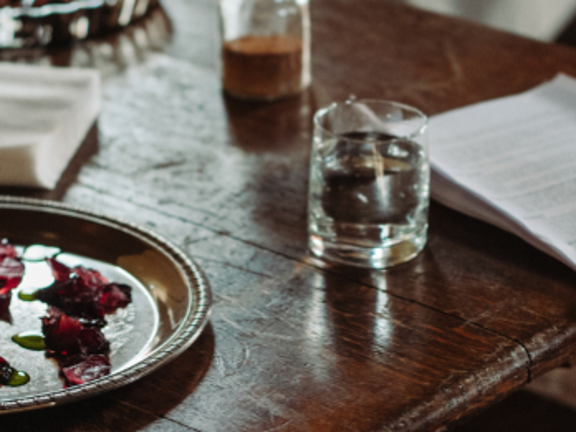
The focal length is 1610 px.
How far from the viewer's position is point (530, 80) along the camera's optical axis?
1.37 meters

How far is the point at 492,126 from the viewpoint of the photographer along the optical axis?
4.10 feet

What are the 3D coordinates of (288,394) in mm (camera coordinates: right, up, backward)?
(0, -101, -907)

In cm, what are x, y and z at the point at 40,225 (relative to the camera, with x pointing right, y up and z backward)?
(-17, -1, -110)

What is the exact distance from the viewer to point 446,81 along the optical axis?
53.6 inches

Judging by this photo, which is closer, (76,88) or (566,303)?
(566,303)

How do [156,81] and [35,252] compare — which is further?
[156,81]

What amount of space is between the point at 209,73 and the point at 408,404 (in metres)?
0.56

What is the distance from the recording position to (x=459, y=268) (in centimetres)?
105

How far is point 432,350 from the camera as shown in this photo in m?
0.95

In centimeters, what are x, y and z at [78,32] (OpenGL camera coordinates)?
(-19, 16, -146)

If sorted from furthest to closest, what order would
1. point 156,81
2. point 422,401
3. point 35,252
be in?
point 156,81
point 35,252
point 422,401

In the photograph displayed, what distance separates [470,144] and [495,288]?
0.21 metres

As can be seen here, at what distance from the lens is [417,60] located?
1.41 metres

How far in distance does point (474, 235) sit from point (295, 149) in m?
0.20

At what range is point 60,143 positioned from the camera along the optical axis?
1.19 m

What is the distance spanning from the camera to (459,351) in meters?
0.95

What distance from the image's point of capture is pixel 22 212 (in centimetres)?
111

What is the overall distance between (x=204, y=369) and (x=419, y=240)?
0.20 meters

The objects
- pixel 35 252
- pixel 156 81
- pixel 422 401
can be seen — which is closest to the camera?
pixel 422 401

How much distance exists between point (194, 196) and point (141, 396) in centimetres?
27

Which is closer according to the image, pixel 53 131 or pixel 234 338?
pixel 234 338

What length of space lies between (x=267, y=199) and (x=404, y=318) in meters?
0.20
